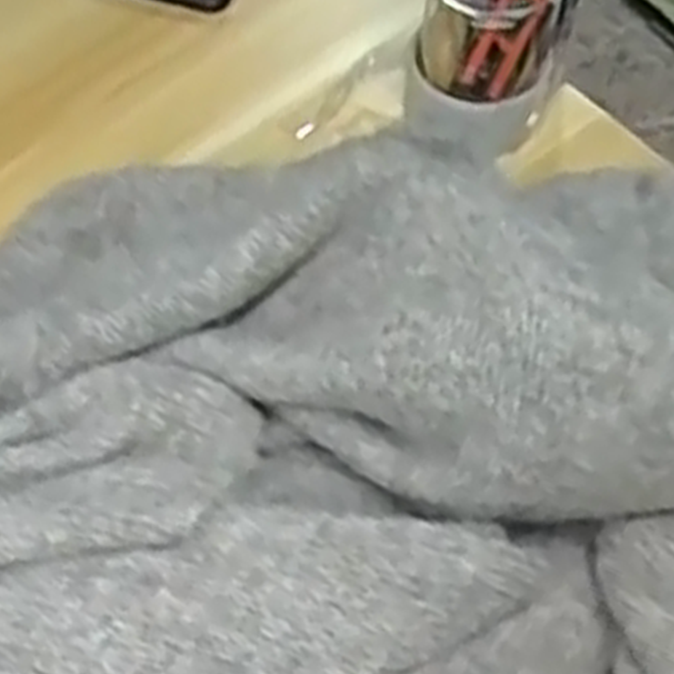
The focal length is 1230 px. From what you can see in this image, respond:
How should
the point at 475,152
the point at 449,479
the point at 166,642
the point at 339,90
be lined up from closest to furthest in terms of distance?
the point at 166,642, the point at 449,479, the point at 475,152, the point at 339,90

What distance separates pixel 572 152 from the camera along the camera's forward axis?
30.61 inches

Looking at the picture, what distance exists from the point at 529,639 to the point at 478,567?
63mm

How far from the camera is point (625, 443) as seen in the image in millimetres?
505

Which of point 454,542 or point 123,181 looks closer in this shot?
point 454,542

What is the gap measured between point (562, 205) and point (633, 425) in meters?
0.220

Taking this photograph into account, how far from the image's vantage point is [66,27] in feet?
2.722

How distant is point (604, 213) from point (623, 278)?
18.8 cm

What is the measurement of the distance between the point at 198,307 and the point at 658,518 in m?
0.223

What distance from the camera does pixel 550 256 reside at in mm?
511

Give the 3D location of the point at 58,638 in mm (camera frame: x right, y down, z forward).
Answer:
(-107, 116, 460)

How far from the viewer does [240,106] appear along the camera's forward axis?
806 millimetres

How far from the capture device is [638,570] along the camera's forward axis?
533 mm

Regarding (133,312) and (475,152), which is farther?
(475,152)

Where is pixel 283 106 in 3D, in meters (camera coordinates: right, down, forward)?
(-0.034, -0.145, 0.793)

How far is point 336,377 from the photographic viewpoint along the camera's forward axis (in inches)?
20.47

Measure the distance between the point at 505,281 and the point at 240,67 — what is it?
0.361m

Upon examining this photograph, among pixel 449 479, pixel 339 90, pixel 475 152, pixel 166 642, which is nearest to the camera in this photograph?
pixel 166 642

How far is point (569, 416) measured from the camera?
49.3 cm

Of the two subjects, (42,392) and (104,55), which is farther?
(104,55)

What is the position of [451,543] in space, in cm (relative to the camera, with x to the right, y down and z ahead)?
(4.5, 8.2, 48.6)

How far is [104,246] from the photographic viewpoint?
0.697 m

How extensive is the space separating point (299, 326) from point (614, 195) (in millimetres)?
234
